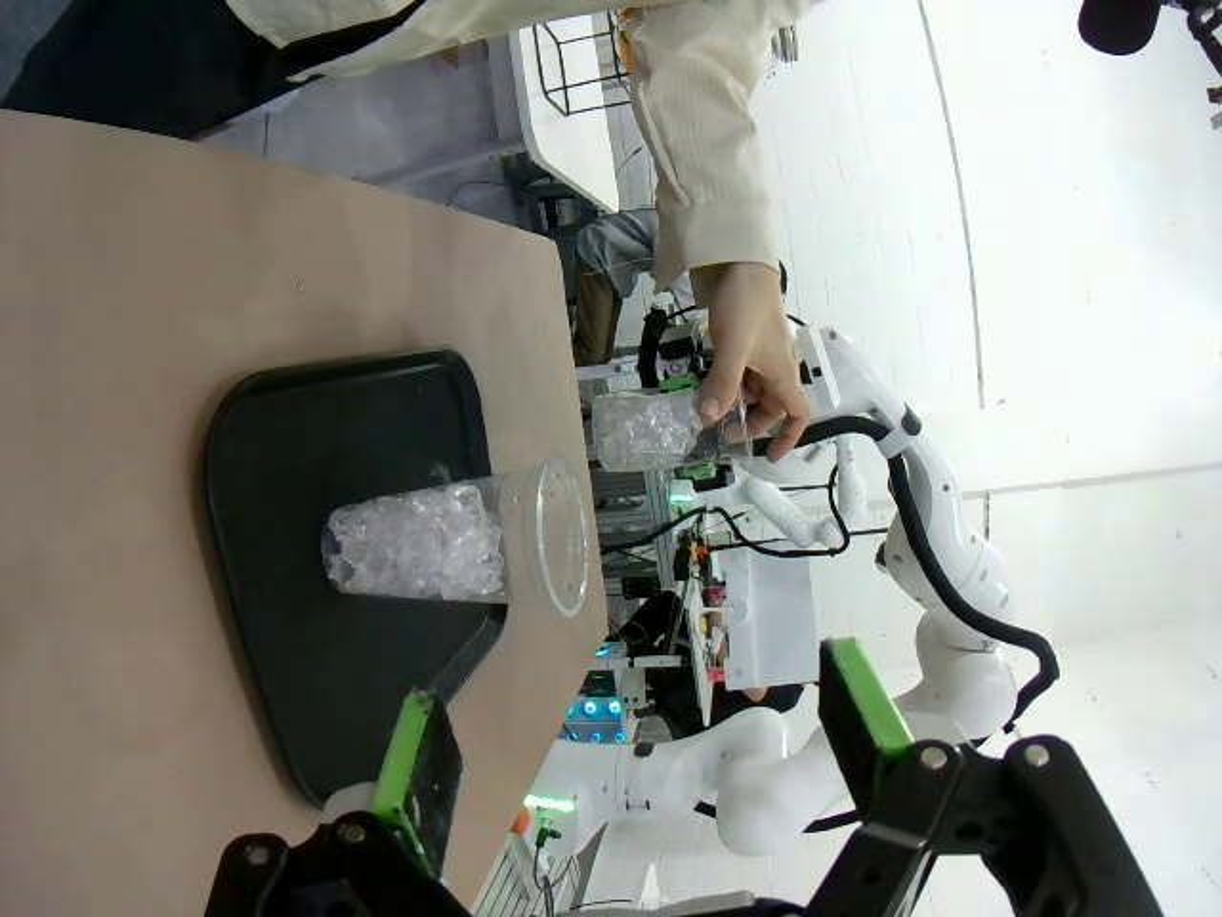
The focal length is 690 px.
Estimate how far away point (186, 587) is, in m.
0.29
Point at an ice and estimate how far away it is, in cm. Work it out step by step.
Position in the image: (422, 543)
Endpoints: (407, 494), (417, 597)
Span in the image = √((417 - 407)² + (597 - 494)²) = 103 px
Actual span ≈ 6.0 cm
Distance from the camera = focal length · actual span / span in the image = 690 · 6.0 / 103 = 40.2 cm
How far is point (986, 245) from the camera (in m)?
3.32
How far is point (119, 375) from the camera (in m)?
0.25
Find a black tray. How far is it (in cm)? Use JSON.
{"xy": [308, 440], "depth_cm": 38.3}
